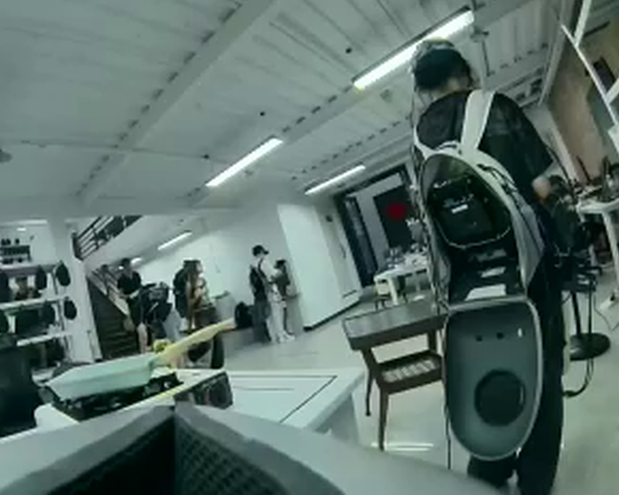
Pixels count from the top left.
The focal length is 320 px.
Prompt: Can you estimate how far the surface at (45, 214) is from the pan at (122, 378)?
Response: Close to 4.03 meters.

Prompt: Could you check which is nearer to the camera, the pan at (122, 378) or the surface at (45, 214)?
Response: Pretty sure it's the pan at (122, 378).

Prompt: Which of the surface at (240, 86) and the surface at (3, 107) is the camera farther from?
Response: I think the surface at (240, 86).

